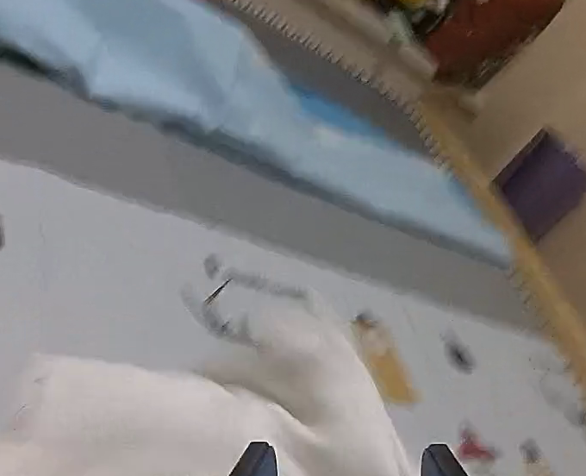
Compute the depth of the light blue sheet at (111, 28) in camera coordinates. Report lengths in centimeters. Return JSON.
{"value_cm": 71}

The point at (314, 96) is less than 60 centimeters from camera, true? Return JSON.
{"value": false}

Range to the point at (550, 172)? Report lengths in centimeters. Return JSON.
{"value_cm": 150}

